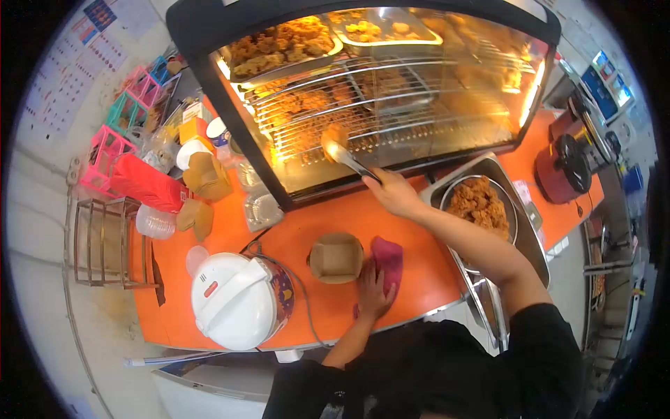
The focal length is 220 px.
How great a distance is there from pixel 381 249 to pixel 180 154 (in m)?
0.823

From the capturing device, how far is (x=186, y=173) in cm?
57.5

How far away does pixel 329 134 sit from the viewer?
0.466 m

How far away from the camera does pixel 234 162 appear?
73.9cm

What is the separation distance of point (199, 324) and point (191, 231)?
1.533 ft

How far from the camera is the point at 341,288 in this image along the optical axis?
63.7cm

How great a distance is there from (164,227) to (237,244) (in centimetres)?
36.0

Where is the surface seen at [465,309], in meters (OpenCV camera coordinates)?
(0.433, 0.313, 0.569)

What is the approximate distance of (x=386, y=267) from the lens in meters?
0.609

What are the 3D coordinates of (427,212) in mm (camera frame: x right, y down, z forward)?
(156, -4, 340)

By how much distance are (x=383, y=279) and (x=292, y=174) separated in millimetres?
402

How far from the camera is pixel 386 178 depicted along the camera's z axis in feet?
1.341

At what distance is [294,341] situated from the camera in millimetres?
845

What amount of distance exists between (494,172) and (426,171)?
241 mm

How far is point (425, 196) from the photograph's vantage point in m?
0.519

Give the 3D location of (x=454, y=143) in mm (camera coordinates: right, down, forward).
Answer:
(365, -221, 557)

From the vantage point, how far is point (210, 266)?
451mm
